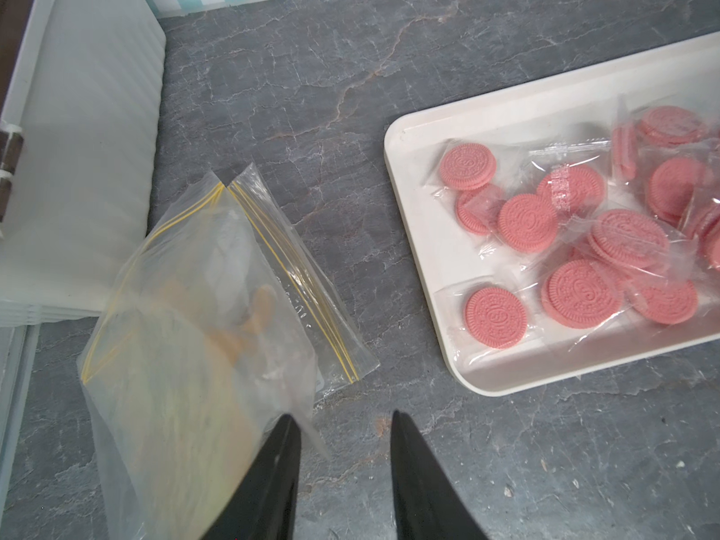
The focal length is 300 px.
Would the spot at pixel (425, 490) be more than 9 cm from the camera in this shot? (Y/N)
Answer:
N
